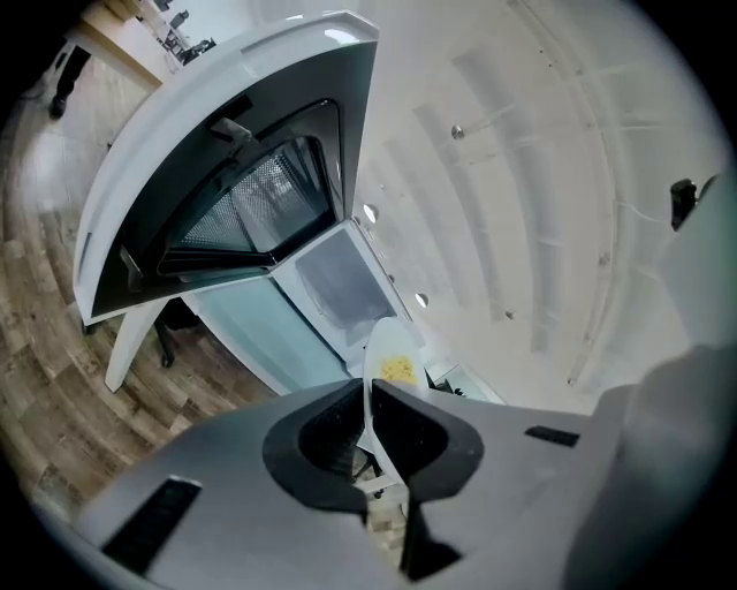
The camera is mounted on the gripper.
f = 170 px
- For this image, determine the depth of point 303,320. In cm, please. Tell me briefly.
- Measured from the camera, point 303,320 is 47.0 centimetres away.
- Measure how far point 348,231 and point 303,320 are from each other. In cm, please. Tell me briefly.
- The distance of point 348,231 from point 303,320 is about 27.3 centimetres.
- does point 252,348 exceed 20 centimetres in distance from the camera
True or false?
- True.
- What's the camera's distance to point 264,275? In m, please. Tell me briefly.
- Point 264,275 appears at a camera distance of 0.393 metres.
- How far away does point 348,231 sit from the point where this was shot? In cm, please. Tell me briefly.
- From the viewpoint of this photo, point 348,231 is 39.7 centimetres away.
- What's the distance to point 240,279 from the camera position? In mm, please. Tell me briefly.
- From the lens, point 240,279 is about 297 millimetres away.
